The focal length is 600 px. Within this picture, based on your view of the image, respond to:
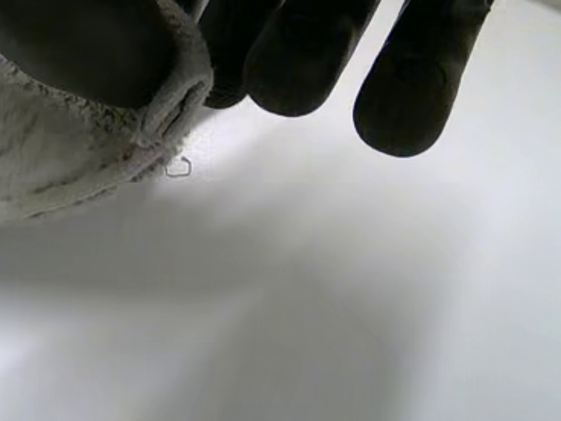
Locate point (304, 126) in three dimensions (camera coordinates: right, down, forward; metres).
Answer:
(0.010, -0.037, 0.267)

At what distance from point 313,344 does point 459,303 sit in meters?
0.062

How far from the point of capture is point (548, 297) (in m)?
0.236

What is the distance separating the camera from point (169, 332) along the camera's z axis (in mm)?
171

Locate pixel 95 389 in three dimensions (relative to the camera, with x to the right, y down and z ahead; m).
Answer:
(-0.047, 0.046, 0.152)

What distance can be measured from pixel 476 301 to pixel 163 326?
0.113m

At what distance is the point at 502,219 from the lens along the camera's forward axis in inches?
10.45

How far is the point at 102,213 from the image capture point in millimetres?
193

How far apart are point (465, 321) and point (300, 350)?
2.52 inches

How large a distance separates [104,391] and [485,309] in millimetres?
134

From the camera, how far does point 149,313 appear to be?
0.173 m

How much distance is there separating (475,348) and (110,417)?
0.388 feet

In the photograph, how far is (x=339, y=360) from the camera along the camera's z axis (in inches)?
7.27

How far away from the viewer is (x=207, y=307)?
182 millimetres

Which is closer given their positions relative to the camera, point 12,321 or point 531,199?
point 12,321

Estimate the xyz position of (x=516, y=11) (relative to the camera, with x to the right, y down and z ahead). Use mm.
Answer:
(206, -175, 536)

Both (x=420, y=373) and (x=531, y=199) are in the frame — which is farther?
(x=531, y=199)

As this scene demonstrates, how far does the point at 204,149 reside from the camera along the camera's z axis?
0.233 meters

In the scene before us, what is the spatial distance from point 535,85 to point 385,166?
0.618 ft

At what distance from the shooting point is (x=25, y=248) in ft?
0.570
